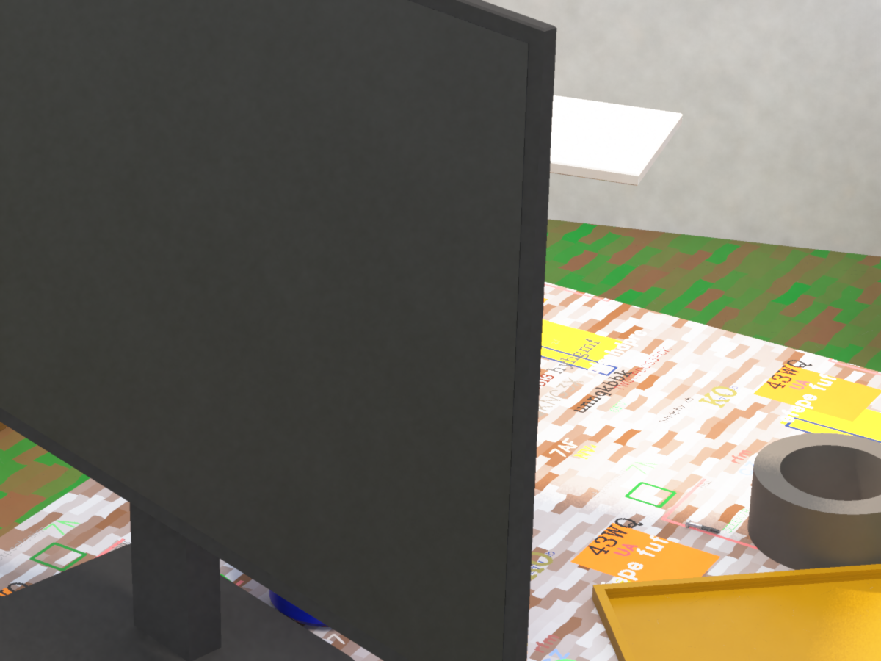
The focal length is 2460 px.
How far do you reckon the bolt at (701,526) is from the point at (665,486)? [metres] Return JSON.
Answer:
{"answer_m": 0.06}
How much distance separates the camera from the bolt at (701,526)? [metres] Return JSON.
Answer:
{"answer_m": 1.66}
Along the viewing direction, how far away is the point at (760,576)? [metres] Return JSON.
Answer:
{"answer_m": 1.59}
the depth at the point at (463,255)? [metres] Return JSON.
Answer:
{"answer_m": 1.17}
If I'm looking through this camera, how far away is the point at (448,106)? [metres] Return JSON.
Answer:
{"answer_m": 1.15}
